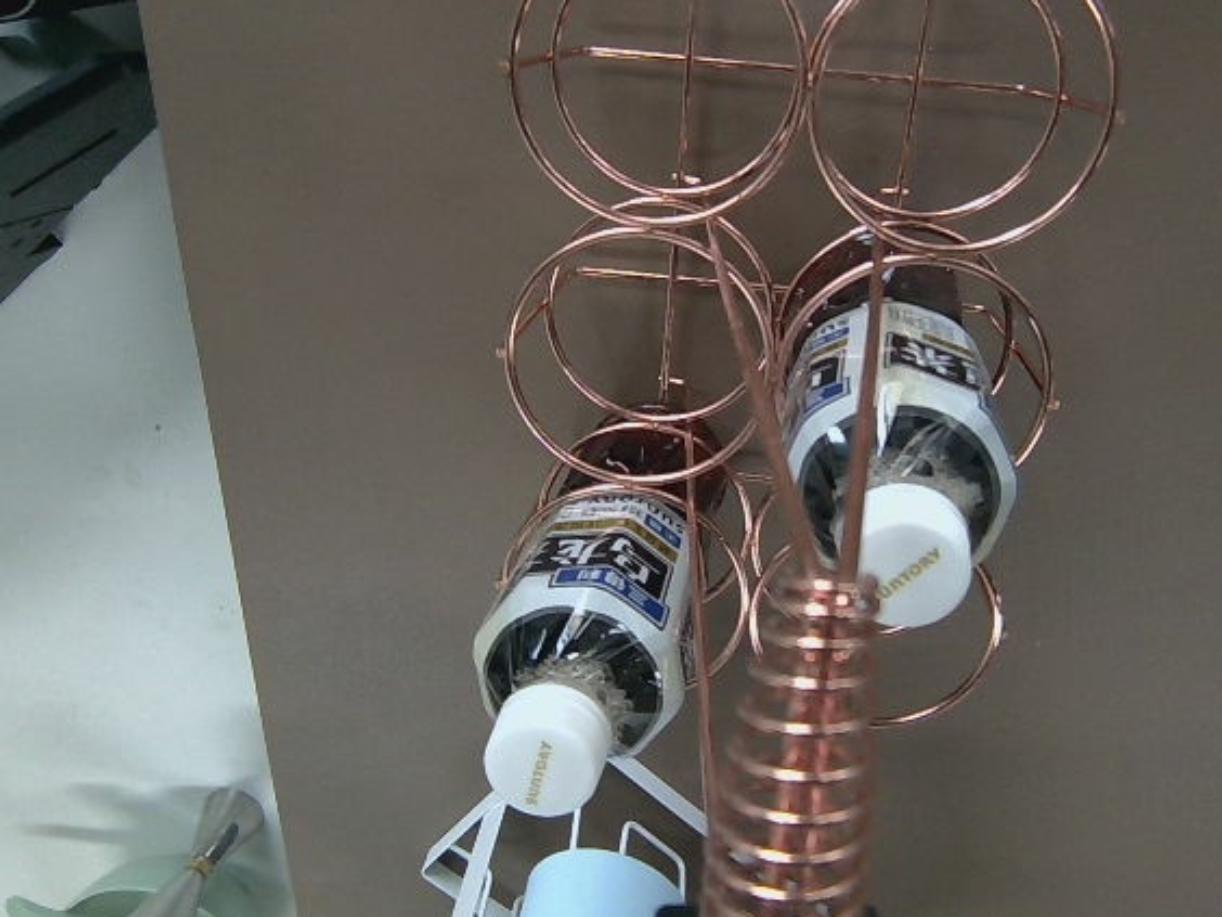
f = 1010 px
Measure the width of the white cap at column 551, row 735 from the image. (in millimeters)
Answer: 32
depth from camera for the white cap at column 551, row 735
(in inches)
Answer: 10.7
